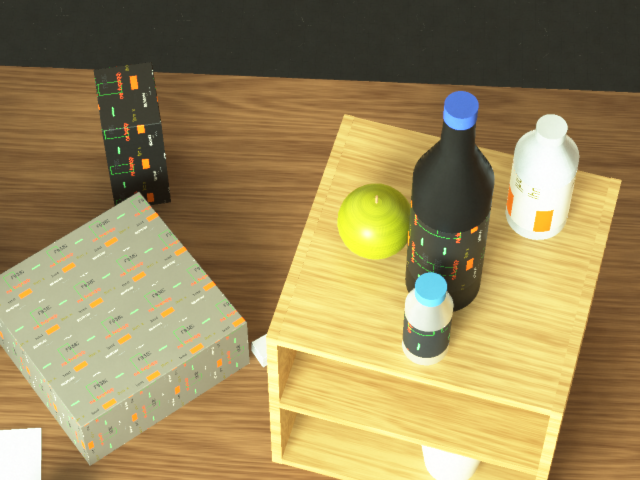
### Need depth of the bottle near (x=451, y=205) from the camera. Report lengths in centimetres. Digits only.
174

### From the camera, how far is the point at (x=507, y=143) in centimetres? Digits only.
236

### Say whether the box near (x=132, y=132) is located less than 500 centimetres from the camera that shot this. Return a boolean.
True

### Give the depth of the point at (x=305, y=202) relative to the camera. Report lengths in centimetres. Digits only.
231

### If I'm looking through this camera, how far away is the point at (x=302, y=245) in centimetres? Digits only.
194

